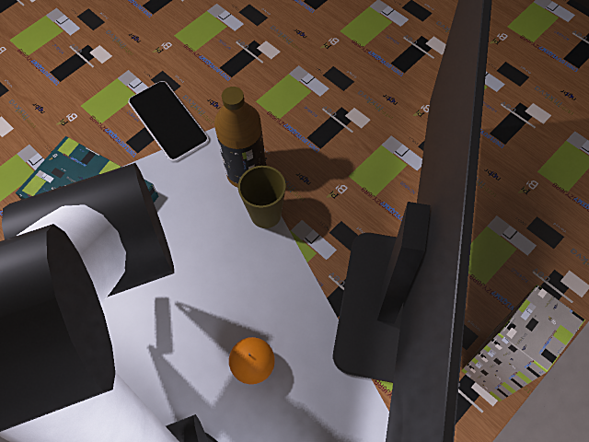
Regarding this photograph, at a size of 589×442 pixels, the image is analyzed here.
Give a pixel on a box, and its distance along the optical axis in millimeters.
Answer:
(524, 344), 699 millimeters

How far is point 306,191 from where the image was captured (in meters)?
1.011

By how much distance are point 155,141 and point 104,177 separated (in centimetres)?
53.1

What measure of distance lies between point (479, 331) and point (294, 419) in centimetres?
29.4

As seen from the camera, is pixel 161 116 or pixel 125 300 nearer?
pixel 125 300

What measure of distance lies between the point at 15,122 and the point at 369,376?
2.406 feet

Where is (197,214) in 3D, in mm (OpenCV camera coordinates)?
(-155, -11, 998)

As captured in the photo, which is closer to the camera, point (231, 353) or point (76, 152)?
point (231, 353)

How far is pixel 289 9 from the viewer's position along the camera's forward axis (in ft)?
3.869

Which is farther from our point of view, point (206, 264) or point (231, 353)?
point (206, 264)

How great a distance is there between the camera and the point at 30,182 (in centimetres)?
98.0

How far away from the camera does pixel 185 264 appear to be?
0.961 meters

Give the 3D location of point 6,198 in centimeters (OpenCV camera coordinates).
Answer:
(-46.8, -3.7, 101.9)

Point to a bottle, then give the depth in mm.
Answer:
(238, 134), 881 mm

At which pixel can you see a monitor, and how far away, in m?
[423,256], 0.676 m

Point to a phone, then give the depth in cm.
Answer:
[168,121], 106.6 cm

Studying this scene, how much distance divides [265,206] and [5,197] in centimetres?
44.6

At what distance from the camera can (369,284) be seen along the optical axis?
0.930 metres

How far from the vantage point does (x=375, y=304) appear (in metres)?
0.916

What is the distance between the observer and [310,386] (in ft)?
2.878

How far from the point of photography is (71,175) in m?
0.985
